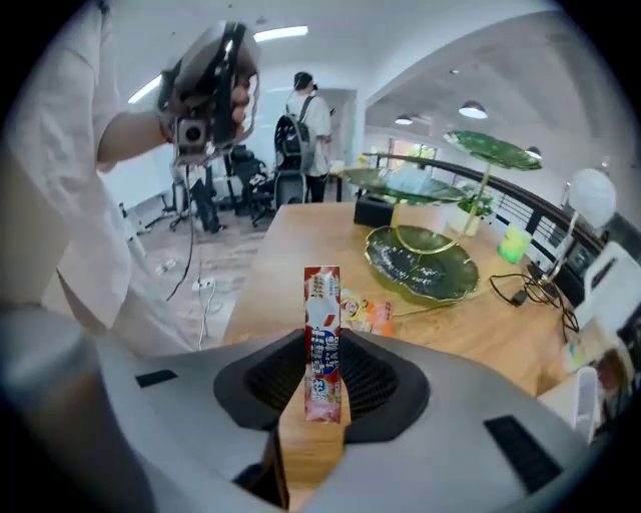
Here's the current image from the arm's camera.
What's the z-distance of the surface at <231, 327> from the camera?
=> about 207 millimetres
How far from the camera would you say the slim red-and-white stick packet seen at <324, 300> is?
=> about 107 millimetres
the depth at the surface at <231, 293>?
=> about 1212 millimetres
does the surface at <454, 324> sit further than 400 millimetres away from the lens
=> no
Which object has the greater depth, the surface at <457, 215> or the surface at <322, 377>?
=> the surface at <457, 215>
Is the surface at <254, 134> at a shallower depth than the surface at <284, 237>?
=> no
